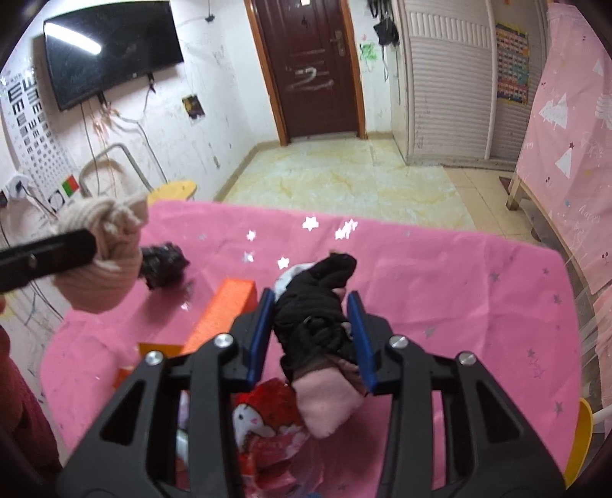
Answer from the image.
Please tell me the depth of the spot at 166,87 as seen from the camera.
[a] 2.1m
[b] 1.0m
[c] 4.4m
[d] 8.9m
[b] 1.0m

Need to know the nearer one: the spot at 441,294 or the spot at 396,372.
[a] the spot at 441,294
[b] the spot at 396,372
[b] the spot at 396,372

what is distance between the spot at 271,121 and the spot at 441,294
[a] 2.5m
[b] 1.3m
[a] 2.5m

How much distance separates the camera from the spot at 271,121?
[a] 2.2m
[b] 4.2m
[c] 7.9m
[a] 2.2m

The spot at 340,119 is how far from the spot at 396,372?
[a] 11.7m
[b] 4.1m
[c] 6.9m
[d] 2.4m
[d] 2.4m

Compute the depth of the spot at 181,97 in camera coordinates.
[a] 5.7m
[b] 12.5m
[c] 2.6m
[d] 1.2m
[d] 1.2m

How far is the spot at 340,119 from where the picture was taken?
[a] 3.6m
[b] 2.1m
[b] 2.1m

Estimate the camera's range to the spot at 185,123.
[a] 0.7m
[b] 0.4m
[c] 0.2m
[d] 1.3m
[d] 1.3m

